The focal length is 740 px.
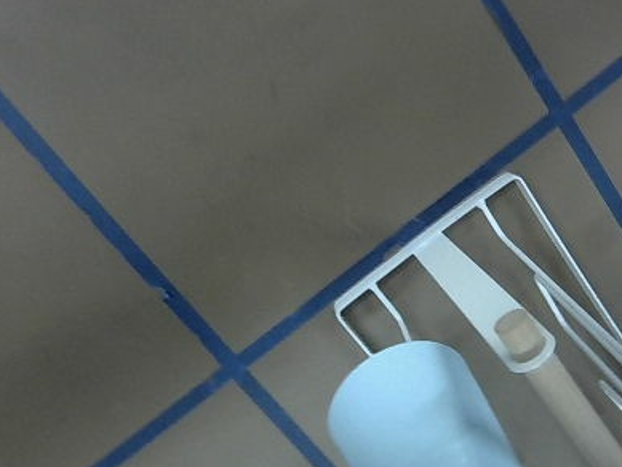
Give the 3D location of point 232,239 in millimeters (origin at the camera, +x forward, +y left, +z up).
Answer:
(419, 43, -3)

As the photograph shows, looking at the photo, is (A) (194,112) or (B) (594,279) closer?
(A) (194,112)

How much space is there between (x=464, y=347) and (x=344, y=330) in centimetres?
7.6

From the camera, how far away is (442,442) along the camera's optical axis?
298 mm

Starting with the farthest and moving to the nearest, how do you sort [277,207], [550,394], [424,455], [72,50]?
[277,207], [72,50], [424,455], [550,394]

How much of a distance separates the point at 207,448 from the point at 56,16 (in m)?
0.250

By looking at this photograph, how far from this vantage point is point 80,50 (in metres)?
0.390

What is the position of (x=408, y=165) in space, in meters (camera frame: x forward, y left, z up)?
(0.419, -0.055, 0.039)

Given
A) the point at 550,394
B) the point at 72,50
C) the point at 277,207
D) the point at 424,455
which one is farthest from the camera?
the point at 277,207

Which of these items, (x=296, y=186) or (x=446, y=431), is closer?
(x=446, y=431)

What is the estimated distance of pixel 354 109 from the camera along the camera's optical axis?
1.342 ft

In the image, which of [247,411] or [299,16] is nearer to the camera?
[299,16]

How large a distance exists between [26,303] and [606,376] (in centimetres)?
33.7

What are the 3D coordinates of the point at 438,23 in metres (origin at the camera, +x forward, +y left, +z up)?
(0.402, -0.069, 0.114)

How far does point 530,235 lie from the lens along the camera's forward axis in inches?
16.98

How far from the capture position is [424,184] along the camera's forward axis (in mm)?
422

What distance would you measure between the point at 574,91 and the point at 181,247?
0.239 metres

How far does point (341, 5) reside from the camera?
0.396 meters

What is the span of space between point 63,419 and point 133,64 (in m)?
0.202

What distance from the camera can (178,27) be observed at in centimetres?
39.2

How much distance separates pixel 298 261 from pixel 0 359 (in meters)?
0.169

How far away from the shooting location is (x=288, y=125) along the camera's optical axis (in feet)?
1.337

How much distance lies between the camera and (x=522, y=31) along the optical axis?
40.7cm
